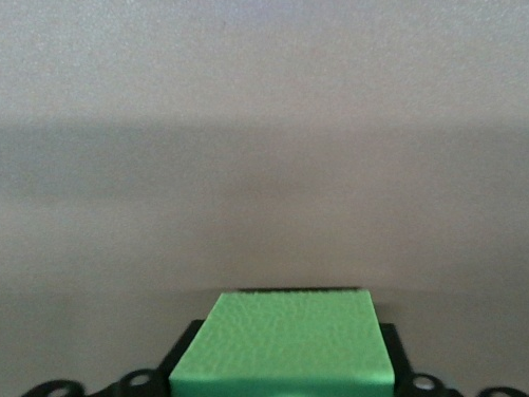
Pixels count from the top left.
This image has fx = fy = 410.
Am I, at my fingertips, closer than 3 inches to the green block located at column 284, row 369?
yes

